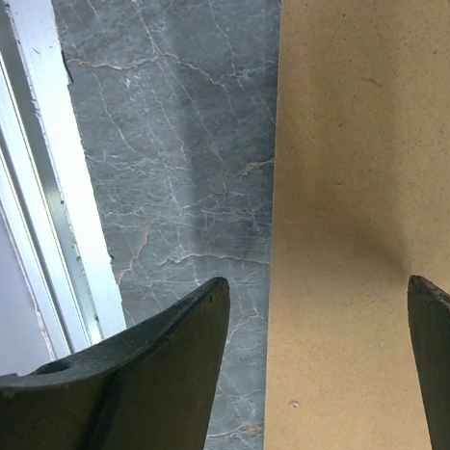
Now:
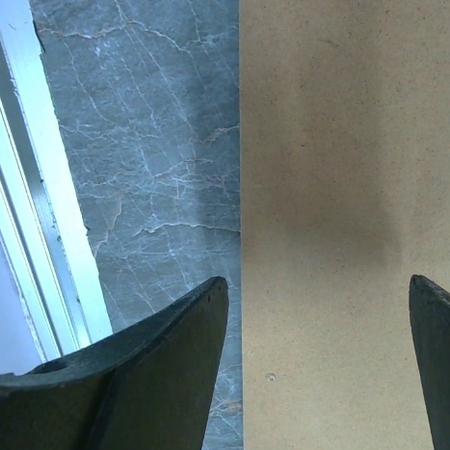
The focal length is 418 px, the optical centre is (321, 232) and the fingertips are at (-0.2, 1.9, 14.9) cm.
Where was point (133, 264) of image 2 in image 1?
[157, 292]
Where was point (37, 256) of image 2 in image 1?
[55, 274]
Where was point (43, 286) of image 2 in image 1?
[61, 302]
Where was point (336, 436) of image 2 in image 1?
out of view
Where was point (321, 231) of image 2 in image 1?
[353, 267]
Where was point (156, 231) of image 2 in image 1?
[182, 262]
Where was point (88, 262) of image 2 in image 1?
[110, 288]
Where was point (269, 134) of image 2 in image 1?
[304, 171]
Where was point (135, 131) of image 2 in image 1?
[164, 163]
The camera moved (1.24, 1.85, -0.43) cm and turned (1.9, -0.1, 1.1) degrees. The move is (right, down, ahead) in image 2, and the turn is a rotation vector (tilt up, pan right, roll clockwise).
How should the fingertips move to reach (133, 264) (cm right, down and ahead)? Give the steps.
Match in image 1: (157, 292)
Lens distortion: small
With the camera's turn undone = (157, 292) rotated by (-1.9, 0.1, -1.1) degrees = (158, 309)
Parallax in y = 309 − 264 = 45 px
Pixels from centre = 309 − 232 = 77 px
Depth = (focal length × move down − pixels from centre × move ahead) ÷ parallax = (418 × 1.85 − 77 × (-0.43)) ÷ 45 = (773.3 − (-33.11)) ÷ 45 = 806.41 ÷ 45 = 17.9 cm
Right of the camera = (x − centre x) × depth ÷ focal length = (133 − 321) × 17.9 ÷ 418 = -8.1 cm
Down from the camera = (y − centre y) × depth ÷ focal length = (264 − 232) × 17.9 ÷ 418 = 1.4 cm
Offset = (right, down, depth) − fingertips = (-8.1, 1.4, 17.9) − (-0.2, 1.9, 14.9) = (-7.9, -0.5, 3.0) cm
Would closing now pinch that exact spot? no
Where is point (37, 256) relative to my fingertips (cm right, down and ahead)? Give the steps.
Match in image 1: (55, 274)
Lens distortion: small
With the camera's turn undone = (55, 274) rotated by (-1.9, 0.1, -1.1) degrees = (56, 293)
Parallax in y = 293 − 256 = 37 px
Pixels from centre = 293 − 232 = 61 px
Depth = (focal length × move down − pixels from centre × move ahead) ÷ parallax = (418 × 1.85 − 61 × (-0.43)) ÷ 37 = (773.3 − (-26.23)) ÷ 37 = 799.53 ÷ 37 = 21.6 cm
Right of the camera ≈ -14.9 cm
Down from the camera ≈ 1.2 cm
Offset = (right, down, depth) − fingertips = (-14.9, 1.2, 21.6) − (-0.2, 1.9, 14.9) = (-14.7, -0.7, 6.7) cm
Would closing now pinch that exact spot? no
